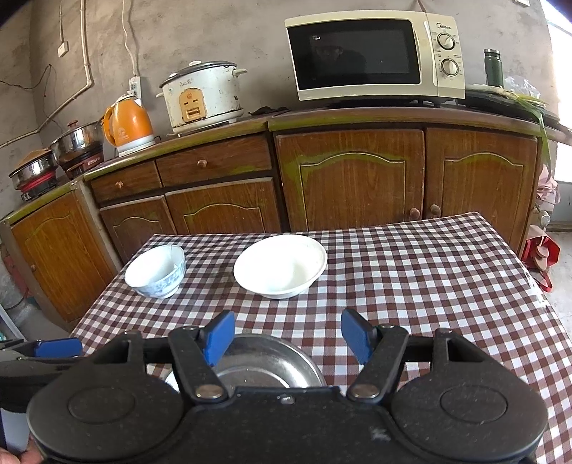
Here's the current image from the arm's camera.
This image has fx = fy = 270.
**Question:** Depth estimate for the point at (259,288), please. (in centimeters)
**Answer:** It's about 43.1 centimeters away.

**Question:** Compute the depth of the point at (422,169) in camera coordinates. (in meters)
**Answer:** The point at (422,169) sits about 0.581 meters away.

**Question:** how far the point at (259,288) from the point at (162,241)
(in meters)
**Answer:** My estimate is 0.398 meters.

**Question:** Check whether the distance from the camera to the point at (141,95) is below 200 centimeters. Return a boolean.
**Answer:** True

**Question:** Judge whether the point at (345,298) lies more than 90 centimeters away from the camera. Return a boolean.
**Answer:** False

